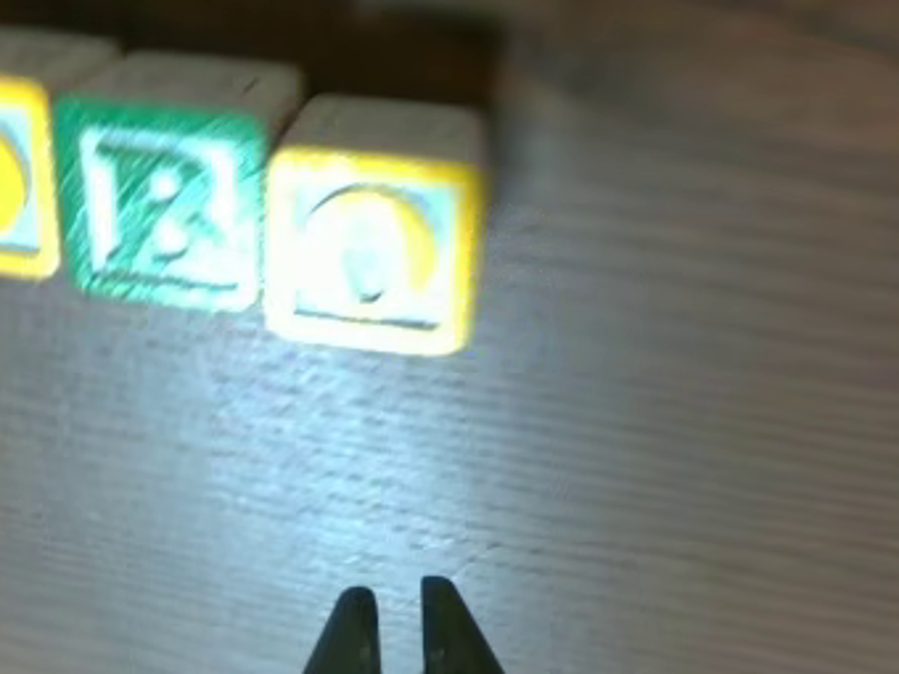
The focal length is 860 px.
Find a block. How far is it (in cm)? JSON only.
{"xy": [376, 191], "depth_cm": 11.8}
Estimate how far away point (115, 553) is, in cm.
19.9
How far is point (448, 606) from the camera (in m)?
0.08
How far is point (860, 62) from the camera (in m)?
0.13
